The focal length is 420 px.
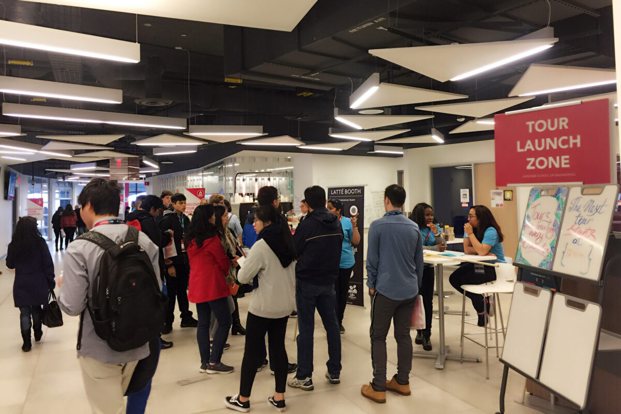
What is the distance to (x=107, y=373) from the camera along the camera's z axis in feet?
6.85

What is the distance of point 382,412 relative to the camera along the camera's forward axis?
3.36 meters

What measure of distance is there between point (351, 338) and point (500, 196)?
21.7 feet

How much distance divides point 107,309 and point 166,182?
840 inches

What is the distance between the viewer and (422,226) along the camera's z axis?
18.0 feet

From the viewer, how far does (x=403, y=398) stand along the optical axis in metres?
3.62

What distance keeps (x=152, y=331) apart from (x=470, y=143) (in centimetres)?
982

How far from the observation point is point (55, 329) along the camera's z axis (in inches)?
234

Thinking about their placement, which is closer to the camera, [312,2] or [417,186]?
[312,2]

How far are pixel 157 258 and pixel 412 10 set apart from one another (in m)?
3.57

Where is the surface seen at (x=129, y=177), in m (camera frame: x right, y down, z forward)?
(-7.22, -1.20, 16.91)

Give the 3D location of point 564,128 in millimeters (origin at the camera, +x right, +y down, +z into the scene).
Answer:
(1777, -546, 2959)

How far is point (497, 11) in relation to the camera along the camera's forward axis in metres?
4.50

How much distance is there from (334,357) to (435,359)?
4.30 feet

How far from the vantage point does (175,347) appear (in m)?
4.99

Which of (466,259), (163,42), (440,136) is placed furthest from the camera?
(440,136)

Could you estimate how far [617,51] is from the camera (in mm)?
1870

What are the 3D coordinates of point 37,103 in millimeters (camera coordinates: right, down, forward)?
(-6083, -2318, 9438)

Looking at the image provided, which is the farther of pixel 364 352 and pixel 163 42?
pixel 163 42

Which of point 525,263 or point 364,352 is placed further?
point 364,352

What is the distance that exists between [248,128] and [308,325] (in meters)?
5.30

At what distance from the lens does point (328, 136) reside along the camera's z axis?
1145 cm

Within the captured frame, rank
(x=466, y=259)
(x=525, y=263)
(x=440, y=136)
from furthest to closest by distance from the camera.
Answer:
(x=440, y=136) > (x=466, y=259) > (x=525, y=263)
